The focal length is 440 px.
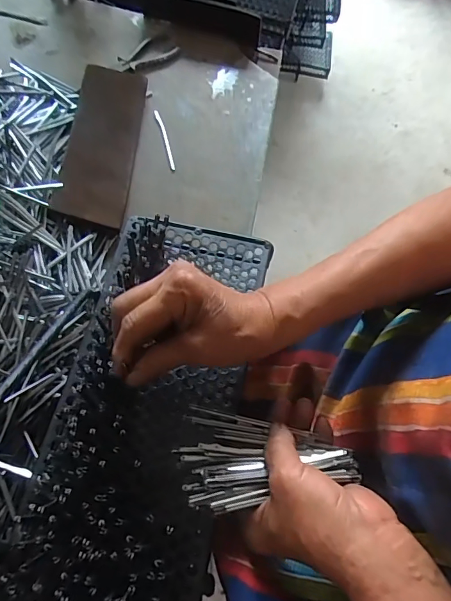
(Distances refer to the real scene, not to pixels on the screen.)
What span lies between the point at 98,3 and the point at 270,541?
2.571ft

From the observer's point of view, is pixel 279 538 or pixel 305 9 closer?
pixel 279 538

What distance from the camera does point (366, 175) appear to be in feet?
4.240

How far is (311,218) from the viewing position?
3.899ft

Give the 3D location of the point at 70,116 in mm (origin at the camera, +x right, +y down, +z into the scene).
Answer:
(-206, -246, 588)

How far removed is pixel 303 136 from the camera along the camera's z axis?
51.75 inches

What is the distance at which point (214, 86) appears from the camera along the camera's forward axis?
646mm

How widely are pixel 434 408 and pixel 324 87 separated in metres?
1.367

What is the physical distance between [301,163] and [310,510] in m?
1.138

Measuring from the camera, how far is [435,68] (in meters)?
1.480

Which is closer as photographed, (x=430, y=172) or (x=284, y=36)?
(x=284, y=36)

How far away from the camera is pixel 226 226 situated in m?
0.551

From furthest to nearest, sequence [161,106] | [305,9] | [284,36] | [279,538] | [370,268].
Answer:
[305,9]
[284,36]
[161,106]
[370,268]
[279,538]

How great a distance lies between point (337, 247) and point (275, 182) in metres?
0.250

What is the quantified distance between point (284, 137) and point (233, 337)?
44.32 inches

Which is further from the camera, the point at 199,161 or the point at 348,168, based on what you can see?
the point at 348,168

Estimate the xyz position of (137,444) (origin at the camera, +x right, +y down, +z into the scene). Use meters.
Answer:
(-0.086, 0.141, 0.432)

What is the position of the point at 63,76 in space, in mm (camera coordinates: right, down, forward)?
(-232, -320, 631)

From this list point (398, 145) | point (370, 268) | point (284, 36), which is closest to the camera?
point (370, 268)

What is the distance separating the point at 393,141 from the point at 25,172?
1165 millimetres

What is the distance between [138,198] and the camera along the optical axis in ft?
1.789

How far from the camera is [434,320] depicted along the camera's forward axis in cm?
33.7

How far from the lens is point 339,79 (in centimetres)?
145.2
